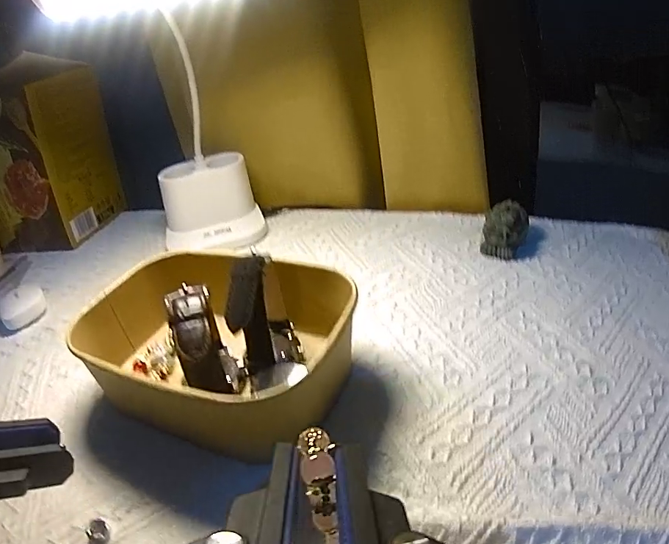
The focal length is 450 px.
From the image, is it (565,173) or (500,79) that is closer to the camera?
(500,79)

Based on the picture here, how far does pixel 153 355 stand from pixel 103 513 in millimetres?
121

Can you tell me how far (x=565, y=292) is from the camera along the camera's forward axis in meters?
0.313

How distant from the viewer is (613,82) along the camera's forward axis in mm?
366

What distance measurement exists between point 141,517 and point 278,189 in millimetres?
381

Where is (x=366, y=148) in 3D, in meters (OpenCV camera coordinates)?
(0.034, -0.133, 0.469)

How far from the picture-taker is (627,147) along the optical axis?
391 mm

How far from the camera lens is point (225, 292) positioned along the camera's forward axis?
1.015 feet

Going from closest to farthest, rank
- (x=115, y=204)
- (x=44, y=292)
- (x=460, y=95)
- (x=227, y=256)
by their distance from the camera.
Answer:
(x=227, y=256) → (x=460, y=95) → (x=44, y=292) → (x=115, y=204)

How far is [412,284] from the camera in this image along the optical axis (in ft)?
1.124

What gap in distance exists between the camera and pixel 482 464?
0.644ft

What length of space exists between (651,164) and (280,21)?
406 mm

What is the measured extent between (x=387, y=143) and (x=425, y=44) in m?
0.115

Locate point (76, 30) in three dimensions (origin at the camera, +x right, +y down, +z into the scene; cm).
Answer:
(-32.6, -33.1, 45.6)

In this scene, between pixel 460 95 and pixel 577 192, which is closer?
pixel 460 95

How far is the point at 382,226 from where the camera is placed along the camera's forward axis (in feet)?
1.448

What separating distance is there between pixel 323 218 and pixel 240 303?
0.255m

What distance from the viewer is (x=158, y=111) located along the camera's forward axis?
0.523 meters

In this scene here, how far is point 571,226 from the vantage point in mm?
407

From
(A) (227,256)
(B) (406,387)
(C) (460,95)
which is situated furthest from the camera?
(C) (460,95)

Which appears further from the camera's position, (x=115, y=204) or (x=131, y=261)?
(x=115, y=204)

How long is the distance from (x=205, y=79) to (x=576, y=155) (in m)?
0.396

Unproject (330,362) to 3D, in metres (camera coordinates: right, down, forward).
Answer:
(-0.002, 0.043, 0.215)
